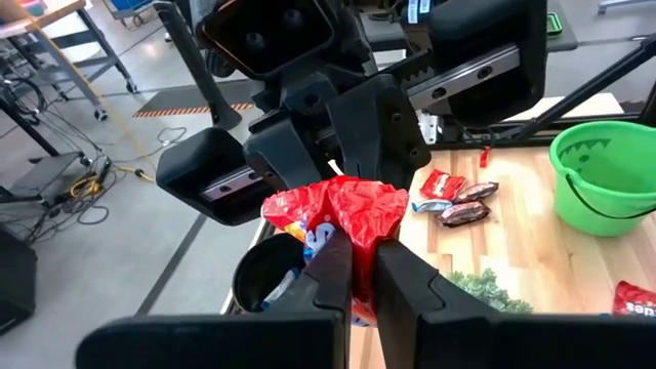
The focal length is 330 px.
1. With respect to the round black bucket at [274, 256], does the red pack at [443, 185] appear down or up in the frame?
Up.
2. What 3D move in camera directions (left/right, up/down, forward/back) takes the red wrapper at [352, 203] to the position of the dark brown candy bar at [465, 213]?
Right: 0.24 m, then down: 0.04 m, then forward: 0.50 m.
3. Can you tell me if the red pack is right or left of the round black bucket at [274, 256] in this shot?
Right.
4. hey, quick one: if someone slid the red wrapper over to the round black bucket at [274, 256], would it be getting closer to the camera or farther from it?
Farther.
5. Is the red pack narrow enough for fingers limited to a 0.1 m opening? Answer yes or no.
Yes.
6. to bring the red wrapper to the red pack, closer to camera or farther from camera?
Farther.
